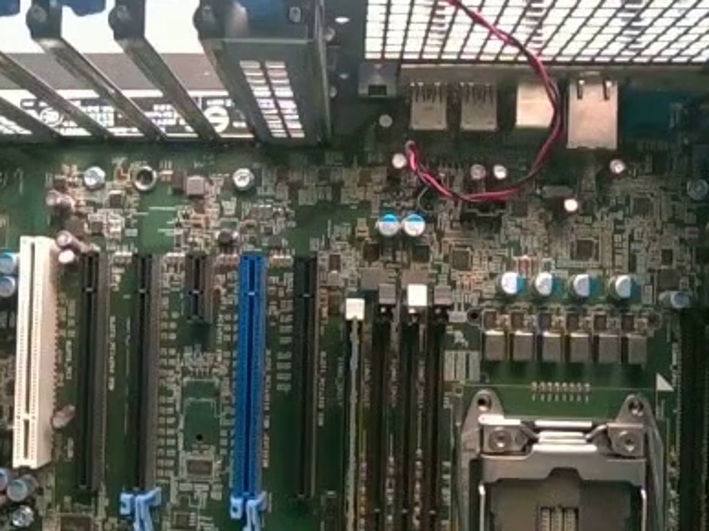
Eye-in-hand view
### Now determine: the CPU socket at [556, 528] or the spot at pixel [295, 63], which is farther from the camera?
the CPU socket at [556, 528]

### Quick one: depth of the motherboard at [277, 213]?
28.0cm

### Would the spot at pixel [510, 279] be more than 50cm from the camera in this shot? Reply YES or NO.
NO

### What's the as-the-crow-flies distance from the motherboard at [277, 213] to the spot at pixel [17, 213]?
10.4cm

